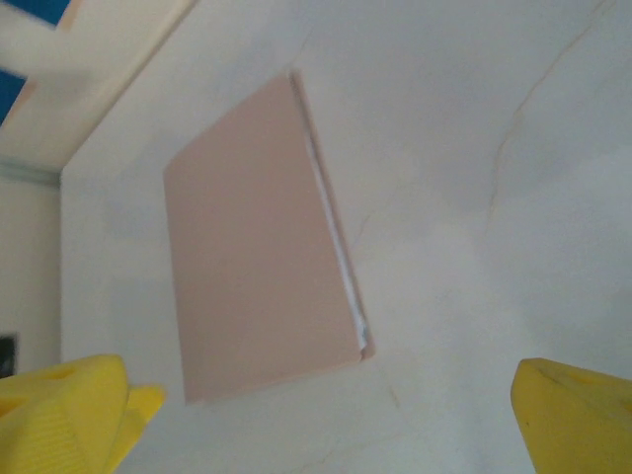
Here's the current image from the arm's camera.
Give the straight-line distance between the files near (x=341, y=267) and the tool tip. 9.8 inches
Q: lateral offset of the folder near (x=257, y=247) from the end effector's fingertips. left: 2.6 inches
how far do I still have to push forward to be even with the folder near (x=257, y=247) 11.7 inches
